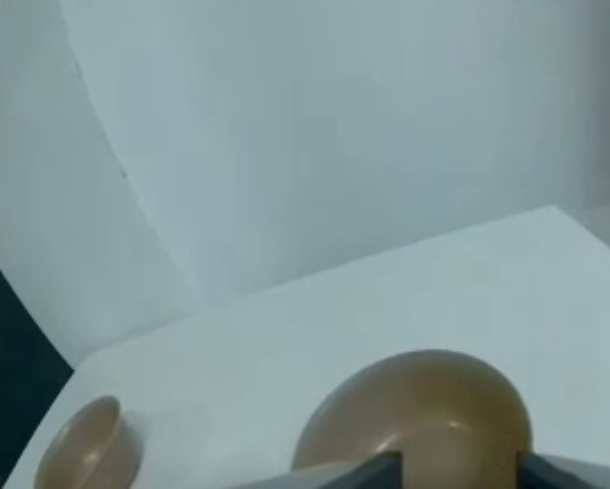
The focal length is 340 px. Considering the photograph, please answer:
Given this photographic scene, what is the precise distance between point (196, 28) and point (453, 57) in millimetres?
406

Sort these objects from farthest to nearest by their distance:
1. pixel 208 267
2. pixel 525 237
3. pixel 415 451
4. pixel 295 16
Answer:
pixel 208 267 → pixel 295 16 → pixel 525 237 → pixel 415 451

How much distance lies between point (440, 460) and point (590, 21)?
646mm

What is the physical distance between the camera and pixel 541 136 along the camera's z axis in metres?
0.469

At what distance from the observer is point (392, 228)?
1.995 ft

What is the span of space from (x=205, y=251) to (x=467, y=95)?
546 mm

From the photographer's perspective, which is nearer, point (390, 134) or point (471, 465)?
point (471, 465)

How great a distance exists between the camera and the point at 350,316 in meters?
0.347

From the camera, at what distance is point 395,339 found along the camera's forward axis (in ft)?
0.927

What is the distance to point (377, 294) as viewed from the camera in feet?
1.184

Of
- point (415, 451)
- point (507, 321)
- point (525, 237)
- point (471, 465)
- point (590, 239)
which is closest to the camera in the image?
point (471, 465)

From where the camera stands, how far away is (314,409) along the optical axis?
0.847ft

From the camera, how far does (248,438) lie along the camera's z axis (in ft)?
0.866

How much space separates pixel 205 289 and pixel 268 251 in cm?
16.9

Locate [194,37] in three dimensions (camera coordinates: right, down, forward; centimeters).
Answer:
(-19.6, -32.7, 55.1)

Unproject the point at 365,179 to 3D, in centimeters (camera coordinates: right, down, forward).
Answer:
(9.8, -11.2, 58.2)

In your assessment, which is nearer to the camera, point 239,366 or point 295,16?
point 239,366

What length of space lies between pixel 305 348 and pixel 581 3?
25.15 inches

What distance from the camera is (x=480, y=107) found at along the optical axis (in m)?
0.483

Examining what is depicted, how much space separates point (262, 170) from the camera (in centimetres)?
61.8

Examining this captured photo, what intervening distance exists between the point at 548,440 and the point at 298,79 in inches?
22.35

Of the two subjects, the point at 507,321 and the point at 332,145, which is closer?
the point at 507,321

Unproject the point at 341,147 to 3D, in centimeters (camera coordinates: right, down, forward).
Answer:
(5.3, -16.0, 57.0)
